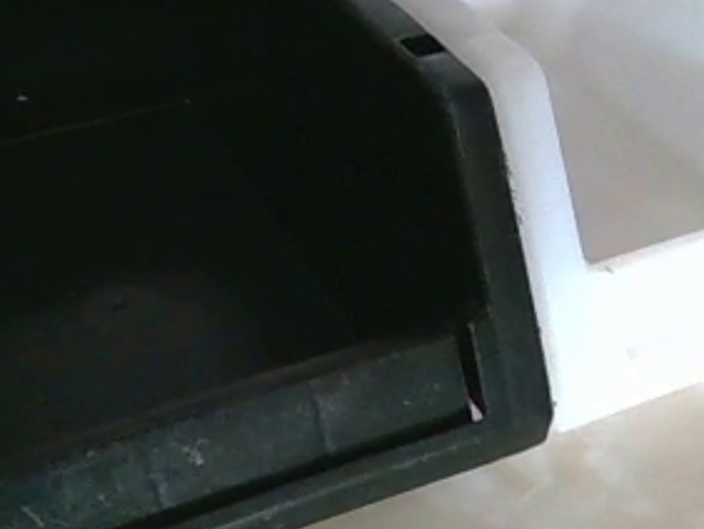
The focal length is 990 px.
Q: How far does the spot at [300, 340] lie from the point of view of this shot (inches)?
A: 9.2 inches
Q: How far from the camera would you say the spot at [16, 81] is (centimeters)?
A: 27.3 centimeters
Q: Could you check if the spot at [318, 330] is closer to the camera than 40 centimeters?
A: yes
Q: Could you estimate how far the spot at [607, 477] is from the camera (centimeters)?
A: 21.7 centimeters
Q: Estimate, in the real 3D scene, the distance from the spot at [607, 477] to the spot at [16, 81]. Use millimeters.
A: 188 millimeters
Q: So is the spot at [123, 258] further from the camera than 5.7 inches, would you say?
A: yes
